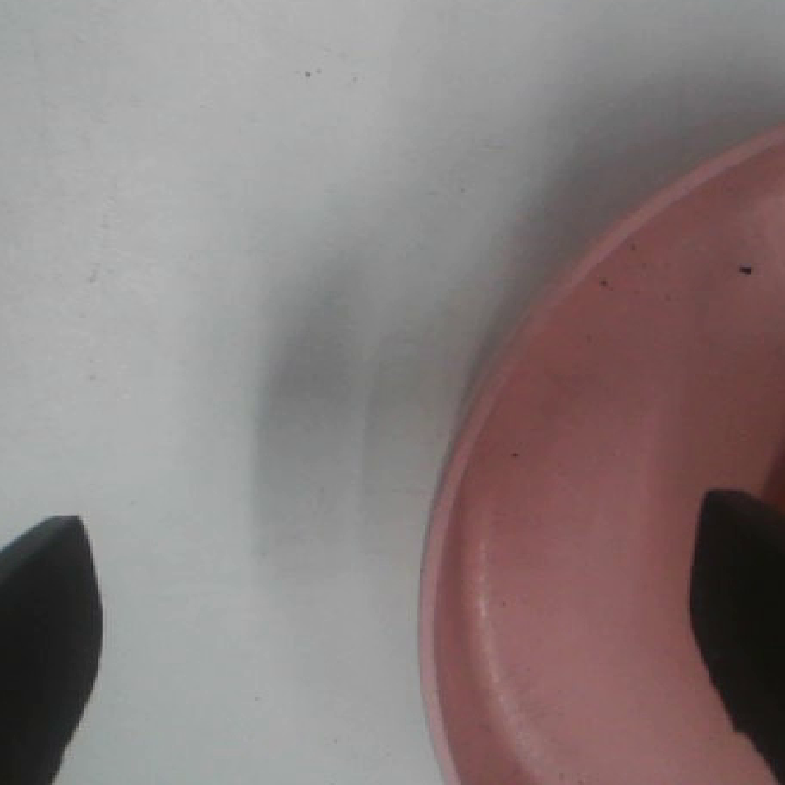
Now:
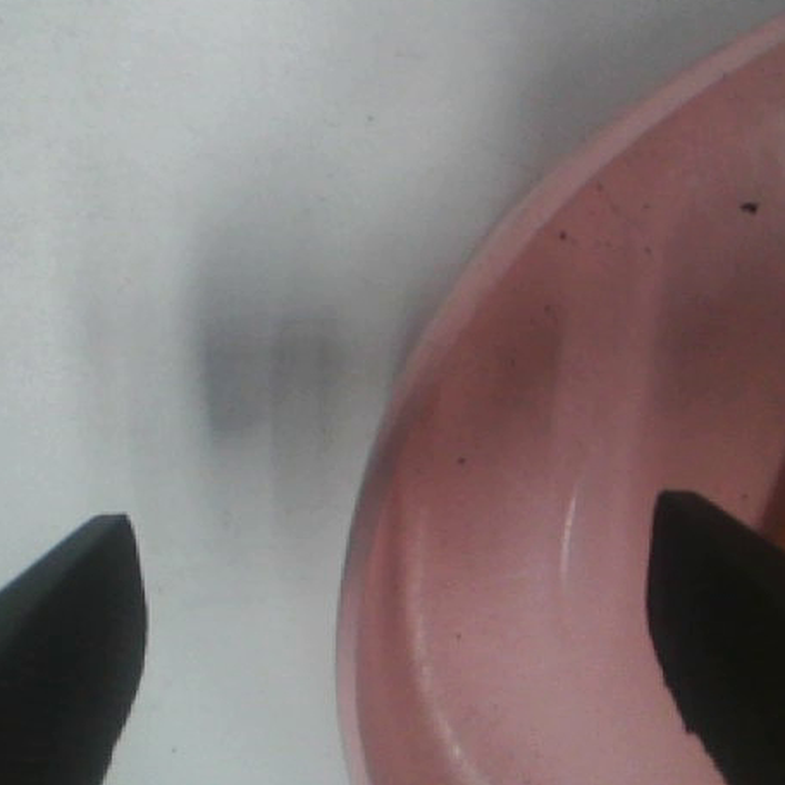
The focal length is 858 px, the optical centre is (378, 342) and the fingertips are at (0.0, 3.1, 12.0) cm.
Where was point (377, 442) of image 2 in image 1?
[450, 437]
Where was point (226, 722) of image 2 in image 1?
[310, 674]
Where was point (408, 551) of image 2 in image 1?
[470, 529]
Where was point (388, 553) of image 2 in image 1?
[455, 530]
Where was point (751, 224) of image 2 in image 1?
[747, 282]
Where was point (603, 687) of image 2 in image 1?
[616, 655]
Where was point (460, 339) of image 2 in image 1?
[518, 358]
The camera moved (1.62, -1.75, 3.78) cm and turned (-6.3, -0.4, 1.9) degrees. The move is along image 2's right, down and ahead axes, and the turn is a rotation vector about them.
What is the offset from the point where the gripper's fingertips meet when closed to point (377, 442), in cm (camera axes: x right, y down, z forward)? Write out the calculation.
Match in image 1: (450, 437)
Lens distortion: small
With the camera's turn undone = (450, 437) rotated by (6.3, 0.4, -1.9) degrees = (457, 340)
Disparity in y = 340 − 442 = -102 px
Pixels from centre = 340 − 342 = -2 px
Depth = (focal length × move down − pixels from centre × move ahead) / disparity = (858 × (-1.75) − (-2) × 3.78) / (-102) = (-1501.5 − (-7.56)) / (-102) = -1493.94 / (-102) = 14.6 cm
Right of the camera = (x − centre x) × depth / focal length = (377 − 378) × 14.6 / 858 = 0.0 cm
Down from the camera = (y − centre y) × depth / focal length = (442 − 342) × 14.6 / 858 = 1.7 cm
From the fingertips = (right, down, depth) − fingertips = (0.0, 1.7, 14.6) − (0.0, 3.1, 12.0) = (0.0, -1.4, 2.6) cm
Between the fingers? no
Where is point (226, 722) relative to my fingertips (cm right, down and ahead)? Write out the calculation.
Match in image 1: (310, 674)
Lens distortion: small
With the camera's turn undone = (310, 674) rotated by (6.3, 0.4, -1.9) degrees = (327, 571)
Disparity in y = 571 − 722 = -151 px
Pixels from centre = 571 − 342 = 229 px
Depth = (focal length × move down − pixels from centre × move ahead) / disparity = (858 × (-1.75) − 229 × 3.78) / (-151) = (-1501.5 − 865.62) / (-151) = -2367.12 / (-151) = 15.7 cm
Right of the camera = (x − centre x) × depth / focal length = (226 − 378) × 15.7 / 858 = -2.8 cm
Down from the camera = (y − centre y) × depth / focal length = (722 − 342) × 15.7 / 858 = 7.0 cm
From the fingertips = (right, down, depth) − fingertips = (-2.8, 7.0, 15.7) − (0.0, 3.1, 12.0) = (-2.8, 3.9, 3.7) cm
Between the fingers? no
